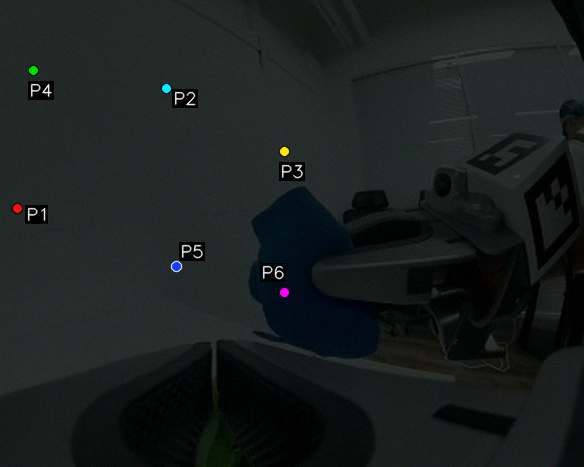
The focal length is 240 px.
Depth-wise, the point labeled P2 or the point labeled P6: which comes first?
That would be the point labeled P6.

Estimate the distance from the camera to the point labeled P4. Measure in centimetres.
I'd estimate 35.9 centimetres.

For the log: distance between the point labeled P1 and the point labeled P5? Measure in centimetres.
Best guess: 59.6 centimetres.

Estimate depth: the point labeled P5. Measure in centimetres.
I'd say 87.0 centimetres.

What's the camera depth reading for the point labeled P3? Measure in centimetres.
Around 162.1 centimetres.

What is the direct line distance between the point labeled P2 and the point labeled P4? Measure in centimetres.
approx 50.6 centimetres

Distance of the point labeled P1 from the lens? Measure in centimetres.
That's 37.1 centimetres.

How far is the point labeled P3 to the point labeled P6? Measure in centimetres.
approx 157.0 centimetres

